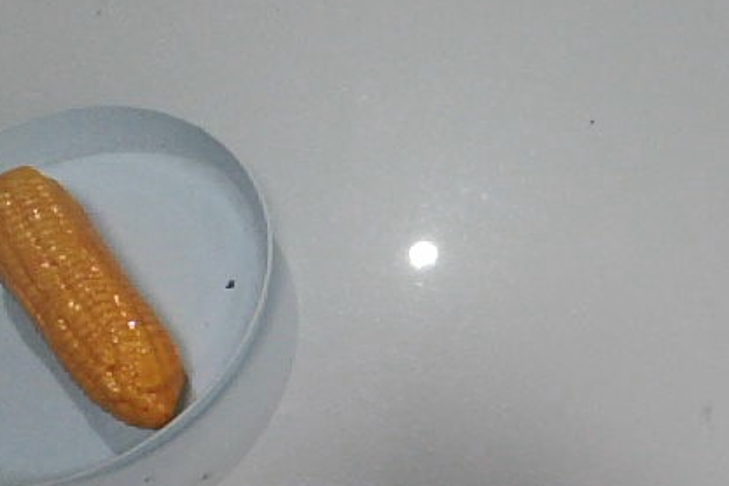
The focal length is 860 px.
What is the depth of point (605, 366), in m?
0.35
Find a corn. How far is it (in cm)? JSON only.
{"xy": [30, 231], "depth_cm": 34.6}
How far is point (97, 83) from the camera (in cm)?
43.9
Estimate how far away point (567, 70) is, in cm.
42.0
